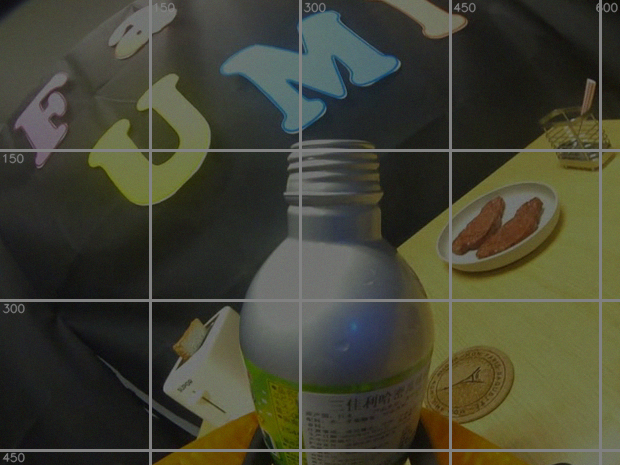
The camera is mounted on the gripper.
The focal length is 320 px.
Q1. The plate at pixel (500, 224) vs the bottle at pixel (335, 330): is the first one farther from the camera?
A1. yes

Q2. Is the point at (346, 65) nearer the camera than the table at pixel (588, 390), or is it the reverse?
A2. the table at pixel (588, 390)

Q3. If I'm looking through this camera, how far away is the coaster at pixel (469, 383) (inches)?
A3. approximately 9.4 in

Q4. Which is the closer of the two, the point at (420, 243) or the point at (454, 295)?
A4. the point at (454, 295)

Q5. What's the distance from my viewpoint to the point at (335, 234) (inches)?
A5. approximately 3.4 in

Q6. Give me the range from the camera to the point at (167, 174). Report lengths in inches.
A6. approximately 26.9 in

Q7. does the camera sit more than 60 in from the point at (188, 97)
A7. no

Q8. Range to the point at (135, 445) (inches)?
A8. approximately 22.8 in

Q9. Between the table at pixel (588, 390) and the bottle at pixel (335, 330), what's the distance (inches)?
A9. approximately 9.6 in

